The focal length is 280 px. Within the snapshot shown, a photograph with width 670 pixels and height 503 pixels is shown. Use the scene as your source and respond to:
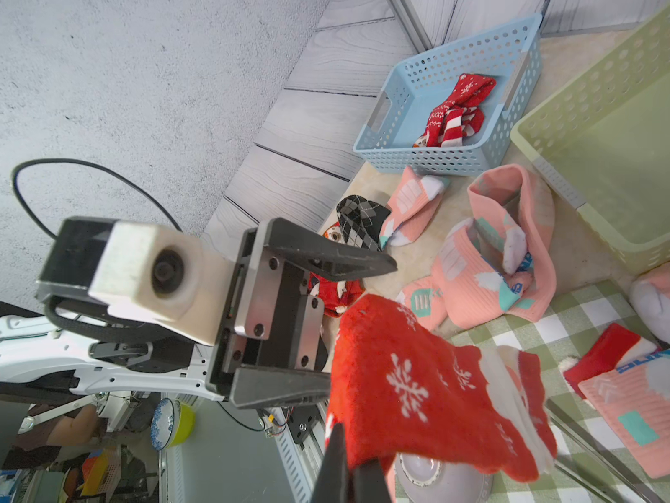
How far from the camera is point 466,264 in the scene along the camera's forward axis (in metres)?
0.34

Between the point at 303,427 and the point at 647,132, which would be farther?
the point at 303,427

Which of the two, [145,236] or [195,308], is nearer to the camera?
[145,236]

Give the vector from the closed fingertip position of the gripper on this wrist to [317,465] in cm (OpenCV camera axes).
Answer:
(-3.5, 28.1, 36.8)

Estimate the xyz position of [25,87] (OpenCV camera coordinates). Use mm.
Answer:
(-477, -235, 482)

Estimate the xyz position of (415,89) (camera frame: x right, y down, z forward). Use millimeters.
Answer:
(178, -329, 627)

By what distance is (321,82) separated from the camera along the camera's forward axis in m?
0.66

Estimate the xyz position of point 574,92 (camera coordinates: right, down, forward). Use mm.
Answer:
(282, -174, 324)

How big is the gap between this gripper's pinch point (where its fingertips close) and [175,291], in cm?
8.8

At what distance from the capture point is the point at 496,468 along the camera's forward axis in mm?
93

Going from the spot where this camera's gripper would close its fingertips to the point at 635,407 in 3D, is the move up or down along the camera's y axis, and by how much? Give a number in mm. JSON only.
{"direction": "down", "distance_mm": 63}

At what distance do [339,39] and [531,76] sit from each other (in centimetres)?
40.4

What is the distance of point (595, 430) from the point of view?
248 mm

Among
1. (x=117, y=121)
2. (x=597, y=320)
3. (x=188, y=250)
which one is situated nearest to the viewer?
(x=188, y=250)

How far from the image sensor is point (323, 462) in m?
0.07

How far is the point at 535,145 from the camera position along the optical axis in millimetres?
368

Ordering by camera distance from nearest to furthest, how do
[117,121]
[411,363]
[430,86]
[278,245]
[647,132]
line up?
1. [411,363]
2. [278,245]
3. [647,132]
4. [117,121]
5. [430,86]

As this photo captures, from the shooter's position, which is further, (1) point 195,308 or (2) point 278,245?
(2) point 278,245

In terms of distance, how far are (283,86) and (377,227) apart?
0.36 m

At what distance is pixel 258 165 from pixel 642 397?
707mm

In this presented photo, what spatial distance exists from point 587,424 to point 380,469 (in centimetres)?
31.9

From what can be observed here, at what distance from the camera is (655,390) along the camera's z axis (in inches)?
8.28

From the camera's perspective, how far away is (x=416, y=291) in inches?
17.09

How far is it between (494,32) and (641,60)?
218 mm

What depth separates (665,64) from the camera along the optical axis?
304 millimetres

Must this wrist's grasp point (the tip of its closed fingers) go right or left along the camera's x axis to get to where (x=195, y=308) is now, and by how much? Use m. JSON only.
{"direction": "left", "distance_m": 0.076}

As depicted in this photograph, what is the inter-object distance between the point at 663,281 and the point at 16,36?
0.86 meters
